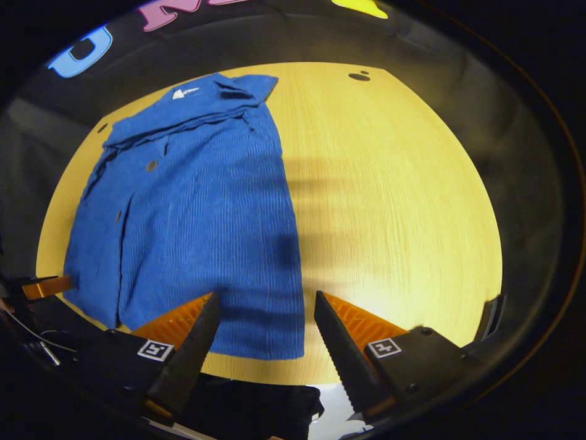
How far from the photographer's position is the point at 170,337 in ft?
0.229

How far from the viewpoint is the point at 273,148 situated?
0.222m

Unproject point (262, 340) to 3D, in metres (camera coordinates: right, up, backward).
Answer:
(-0.023, -0.124, -0.148)

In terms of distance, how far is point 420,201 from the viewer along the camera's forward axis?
0.202 meters

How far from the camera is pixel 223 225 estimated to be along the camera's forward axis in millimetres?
189

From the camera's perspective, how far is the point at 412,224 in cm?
19.1

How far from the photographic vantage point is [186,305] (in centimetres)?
10.9

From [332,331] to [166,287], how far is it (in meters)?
0.170

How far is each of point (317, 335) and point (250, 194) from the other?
174mm

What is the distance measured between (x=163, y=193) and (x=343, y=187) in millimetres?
216

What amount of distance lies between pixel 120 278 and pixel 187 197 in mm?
143

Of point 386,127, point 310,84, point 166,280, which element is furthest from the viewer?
point 310,84

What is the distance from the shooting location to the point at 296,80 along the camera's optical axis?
1.109 ft

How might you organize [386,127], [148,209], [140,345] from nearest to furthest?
[140,345]
[148,209]
[386,127]

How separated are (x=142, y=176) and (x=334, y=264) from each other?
0.291 metres

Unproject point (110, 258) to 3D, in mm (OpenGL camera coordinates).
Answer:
(-226, -55, -163)

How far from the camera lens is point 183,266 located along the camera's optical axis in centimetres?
17.5

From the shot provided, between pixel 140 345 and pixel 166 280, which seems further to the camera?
pixel 166 280

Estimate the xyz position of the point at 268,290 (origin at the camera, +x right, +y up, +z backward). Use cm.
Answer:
(-2.0, -7.2, -16.7)

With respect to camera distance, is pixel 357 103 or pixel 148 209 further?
pixel 357 103

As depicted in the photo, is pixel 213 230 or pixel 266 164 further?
pixel 266 164

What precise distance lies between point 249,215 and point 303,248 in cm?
6.5

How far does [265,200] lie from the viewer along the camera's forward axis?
0.199 metres
